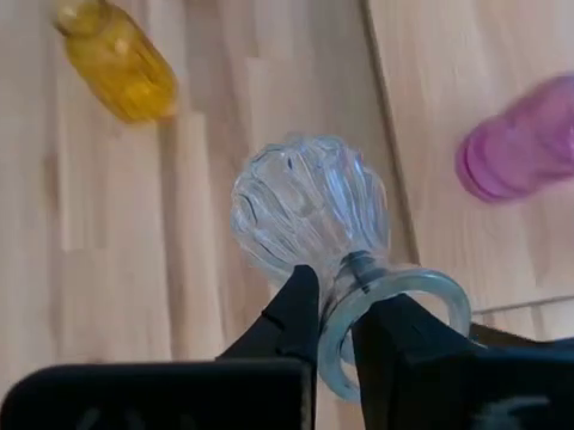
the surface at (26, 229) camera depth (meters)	0.341
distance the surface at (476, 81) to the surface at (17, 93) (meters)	0.410
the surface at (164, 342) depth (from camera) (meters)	0.327
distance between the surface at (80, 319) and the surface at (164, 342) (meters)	0.074
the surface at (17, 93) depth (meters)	0.361
